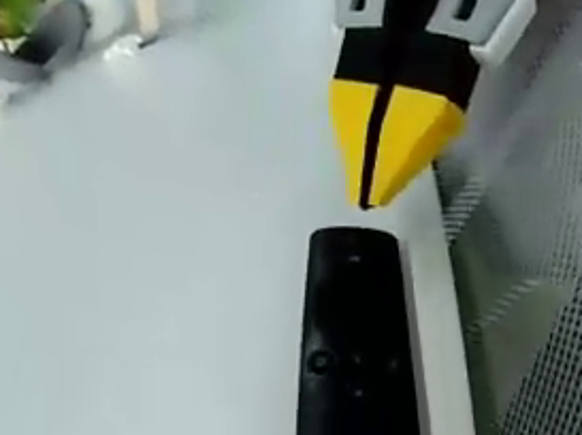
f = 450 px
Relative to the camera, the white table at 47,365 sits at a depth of 17.1cm.
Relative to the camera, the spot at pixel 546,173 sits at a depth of 19.5cm.
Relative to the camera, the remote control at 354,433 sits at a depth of 11.2cm.
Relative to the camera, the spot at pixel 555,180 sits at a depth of 18.9cm.
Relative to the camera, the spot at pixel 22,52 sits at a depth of 51.4cm.
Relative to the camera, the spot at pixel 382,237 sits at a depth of 17.8cm.
